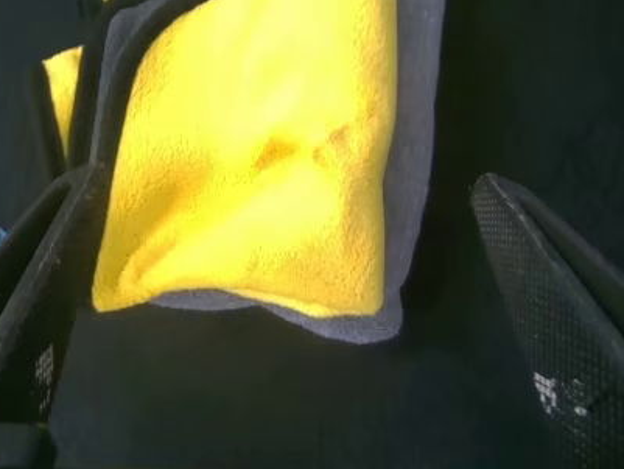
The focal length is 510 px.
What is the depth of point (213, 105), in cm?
20.1
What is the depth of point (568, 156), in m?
0.225
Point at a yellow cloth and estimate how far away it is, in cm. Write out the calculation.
Position in the image: (245, 204)
Endpoints: (124, 122), (388, 140)
Size in pixels = sqrt((388 - 124)^2 + (140 - 122)^2) = 265 px
Actual size ≈ 10.7 cm
Depth = focal length * actual size / size in pixels = 510 * 10.7 / 265 = 20.6 cm
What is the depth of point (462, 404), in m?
0.240
